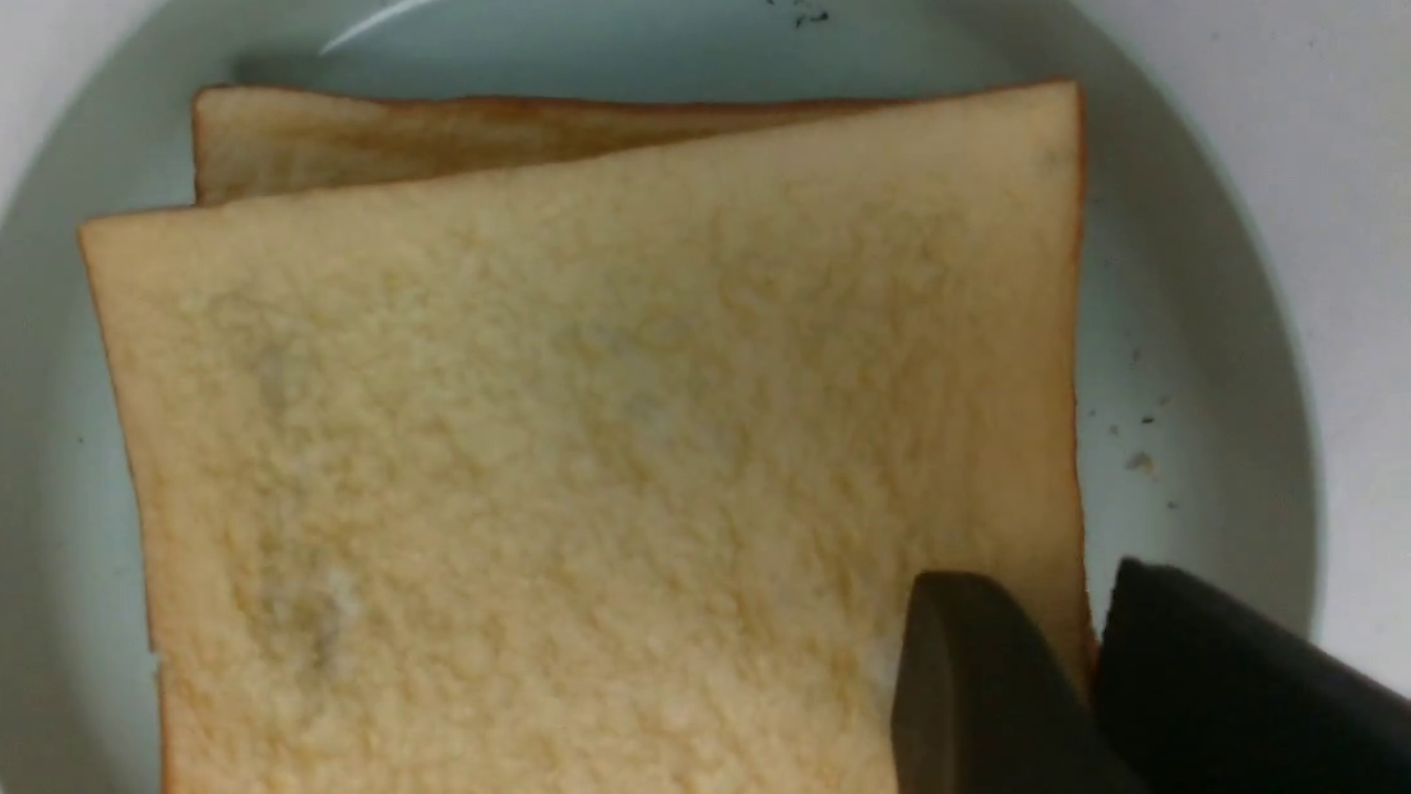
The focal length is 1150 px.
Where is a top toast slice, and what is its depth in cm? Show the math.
Location: (596, 472)
Edge pixels: (127, 453), (1074, 449)
Apparent size = √((1074 - 127)² + (453 - 449)²) = 947 px
Physical size ≈ 11.0 cm
Distance = focal length · physical size / apparent size = 1150 · 11.0 / 947 = 13.4 cm
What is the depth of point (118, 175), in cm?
17.7
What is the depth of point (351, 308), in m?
0.14
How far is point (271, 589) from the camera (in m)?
0.14
